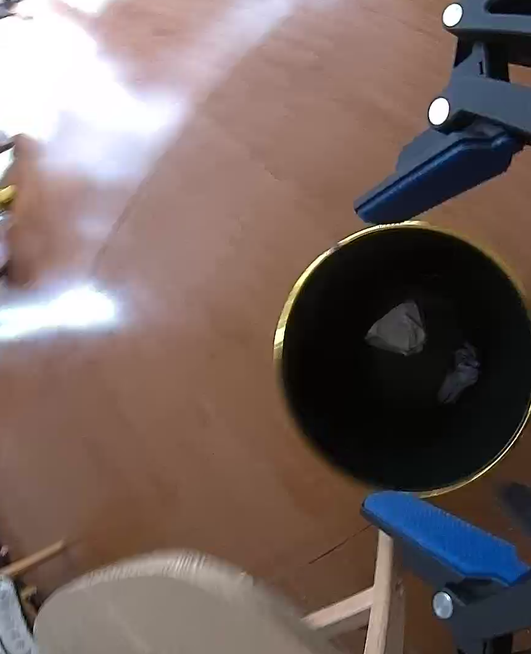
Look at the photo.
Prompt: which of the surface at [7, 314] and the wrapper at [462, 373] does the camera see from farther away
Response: surface at [7, 314]

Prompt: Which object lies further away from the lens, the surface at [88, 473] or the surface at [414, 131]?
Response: surface at [88, 473]

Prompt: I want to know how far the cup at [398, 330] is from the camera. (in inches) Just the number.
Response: 19.8

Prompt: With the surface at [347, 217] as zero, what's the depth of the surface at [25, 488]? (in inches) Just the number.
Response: 19.2

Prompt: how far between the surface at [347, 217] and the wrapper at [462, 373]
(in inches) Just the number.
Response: 11.6

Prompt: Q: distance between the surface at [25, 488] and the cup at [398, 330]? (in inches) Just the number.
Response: 51.6

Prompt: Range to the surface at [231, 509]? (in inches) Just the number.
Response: 26.8

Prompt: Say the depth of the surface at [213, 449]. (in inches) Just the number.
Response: 27.3

